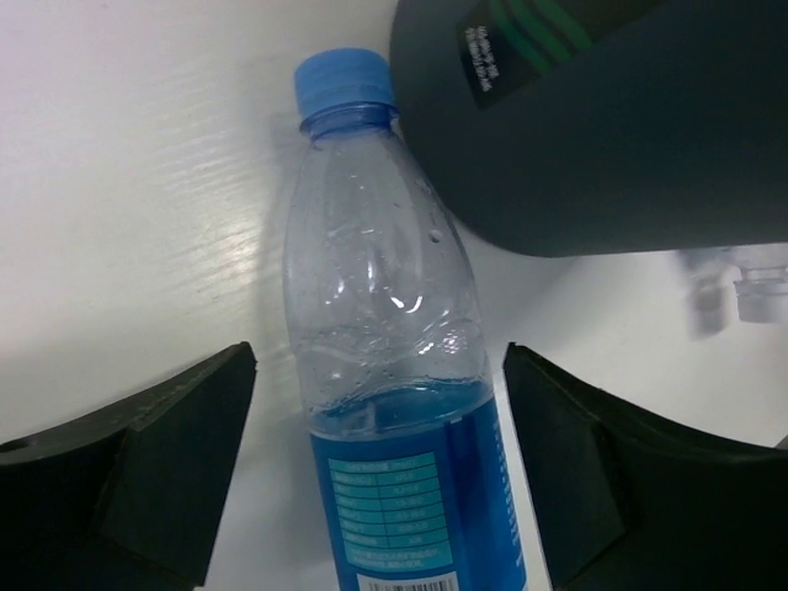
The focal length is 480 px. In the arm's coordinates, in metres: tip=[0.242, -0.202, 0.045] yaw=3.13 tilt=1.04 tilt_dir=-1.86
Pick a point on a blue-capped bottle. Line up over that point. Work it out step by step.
Blue-capped bottle: at (384, 323)
Where the gripper would land: (376, 356)
Offset right in the image ~ -0.003 m
Offset up in the image ~ 0.010 m
Image right, in the arm's axes = (cos(yaw), sin(yaw)) = (cos(3.13), sin(3.13)) = (-1.000, 0.012)
Image up, in the arm's axes = (-sin(yaw), cos(yaw)) = (-0.012, -1.000)
Move = offset right * image right + offset up * image up = -0.003 * (-1.000, 0.012) + 0.010 * (-0.012, -1.000) = (0.003, -0.010) m
Goal = tip + move = (0.242, -0.202) + (0.003, -0.010) = (0.245, -0.212) m
Length of the move = sqrt(0.003**2 + (-0.010)**2) = 0.010 m
Lined up already (within 0.02 m)? 0.010 < 0.02, so yes
